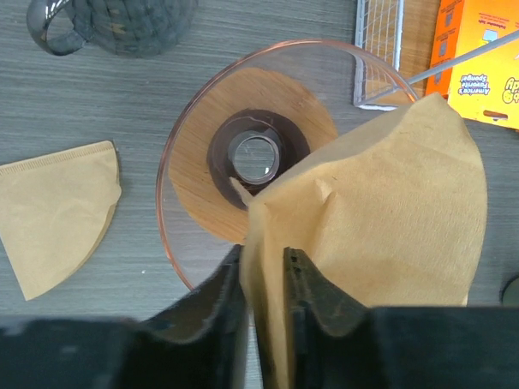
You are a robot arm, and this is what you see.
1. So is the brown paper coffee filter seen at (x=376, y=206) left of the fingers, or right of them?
right
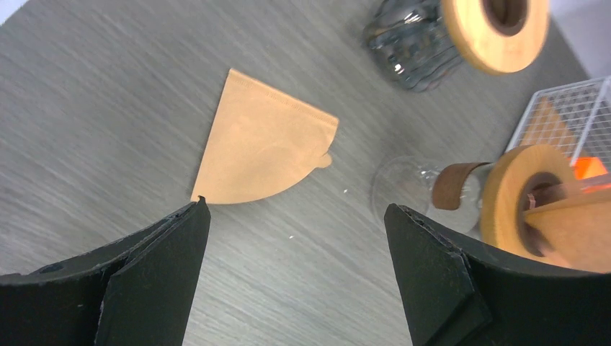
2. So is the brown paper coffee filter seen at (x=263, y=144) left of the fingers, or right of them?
left
